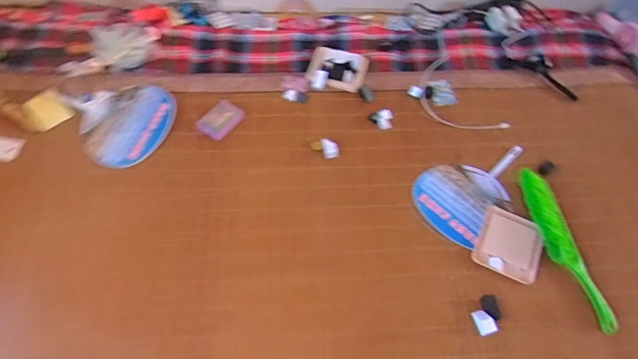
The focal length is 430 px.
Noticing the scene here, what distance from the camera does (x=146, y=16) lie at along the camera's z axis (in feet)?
4.141

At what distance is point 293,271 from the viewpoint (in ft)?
2.897

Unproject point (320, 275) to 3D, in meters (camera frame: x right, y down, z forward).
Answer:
(0.004, 0.198, 0.881)

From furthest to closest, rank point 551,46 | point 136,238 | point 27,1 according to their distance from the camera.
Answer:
point 27,1 → point 551,46 → point 136,238

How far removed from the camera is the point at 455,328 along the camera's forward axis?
83.6 centimetres

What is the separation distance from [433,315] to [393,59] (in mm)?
720

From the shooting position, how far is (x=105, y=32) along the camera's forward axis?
1150mm

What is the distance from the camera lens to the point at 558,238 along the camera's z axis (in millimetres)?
888

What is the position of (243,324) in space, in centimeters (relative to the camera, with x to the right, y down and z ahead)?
(-14.5, 28.0, 82.0)

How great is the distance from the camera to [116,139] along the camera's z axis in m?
1.042

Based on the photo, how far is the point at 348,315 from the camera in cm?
83.4

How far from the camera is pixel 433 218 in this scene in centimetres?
96.1

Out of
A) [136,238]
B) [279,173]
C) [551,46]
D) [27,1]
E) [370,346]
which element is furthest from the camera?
[27,1]

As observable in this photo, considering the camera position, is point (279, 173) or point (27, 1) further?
point (27, 1)

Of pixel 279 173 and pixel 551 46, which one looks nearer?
pixel 279 173

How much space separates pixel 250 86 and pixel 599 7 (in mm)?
1062

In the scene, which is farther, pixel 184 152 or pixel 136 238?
pixel 184 152

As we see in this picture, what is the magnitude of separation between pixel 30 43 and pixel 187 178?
0.648 m

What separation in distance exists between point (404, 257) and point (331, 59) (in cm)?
59.5

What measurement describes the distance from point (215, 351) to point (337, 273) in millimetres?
279

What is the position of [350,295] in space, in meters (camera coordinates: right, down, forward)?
(0.063, 0.234, 0.857)

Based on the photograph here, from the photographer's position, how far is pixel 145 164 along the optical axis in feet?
3.320

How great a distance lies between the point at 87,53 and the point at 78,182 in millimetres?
397
